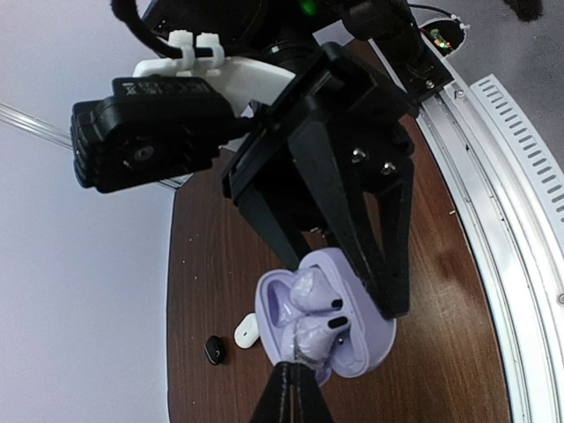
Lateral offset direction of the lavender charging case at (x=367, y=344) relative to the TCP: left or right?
Right
